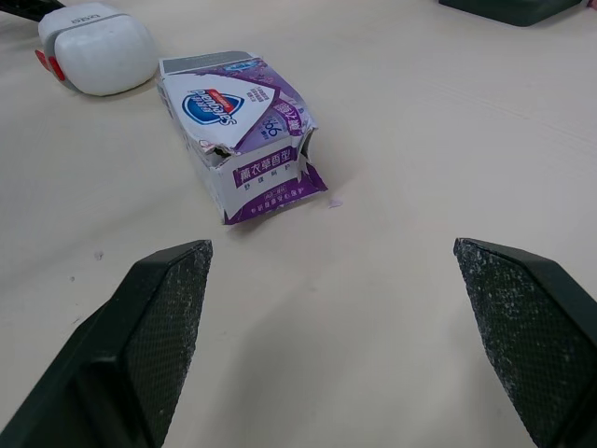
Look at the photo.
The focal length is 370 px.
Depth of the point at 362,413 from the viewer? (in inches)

4.0 inches

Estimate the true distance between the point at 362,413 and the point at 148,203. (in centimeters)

13.4 centimeters

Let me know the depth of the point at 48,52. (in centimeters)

24.0 centimeters

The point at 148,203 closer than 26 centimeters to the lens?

yes

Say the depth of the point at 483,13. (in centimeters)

30.5 centimeters

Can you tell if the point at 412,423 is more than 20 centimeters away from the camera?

no

